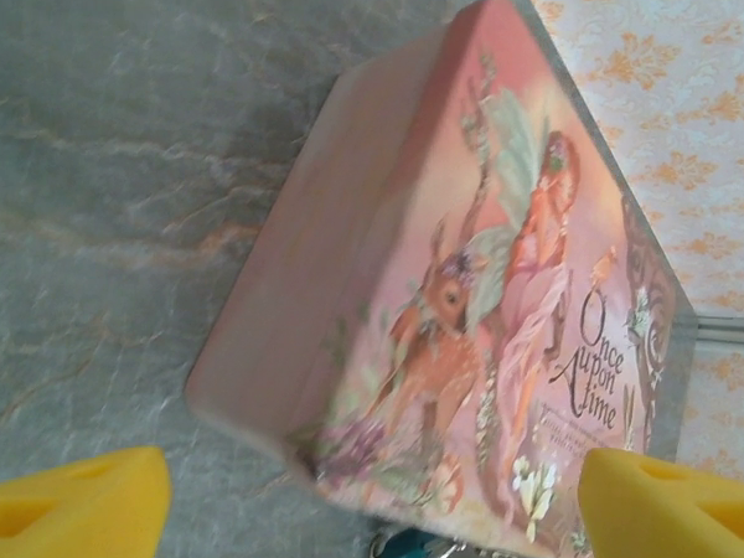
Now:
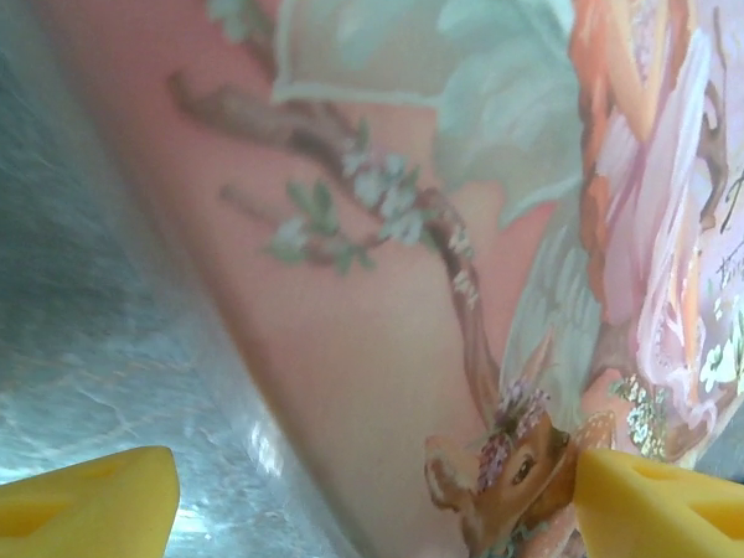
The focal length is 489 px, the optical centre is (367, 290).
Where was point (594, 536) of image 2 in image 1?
on the gripper
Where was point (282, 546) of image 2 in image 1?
out of view
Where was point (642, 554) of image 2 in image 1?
on the gripper
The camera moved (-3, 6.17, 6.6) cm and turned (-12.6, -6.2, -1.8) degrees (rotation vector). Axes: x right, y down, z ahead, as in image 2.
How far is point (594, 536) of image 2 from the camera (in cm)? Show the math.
Same point in image 1: it moves with the camera, so can't triangulate
Estimated depth ≈ 9.0 cm
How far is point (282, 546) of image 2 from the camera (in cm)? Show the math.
Same point in image 1: out of view, so can't triangulate
Estimated depth ≈ 16.3 cm
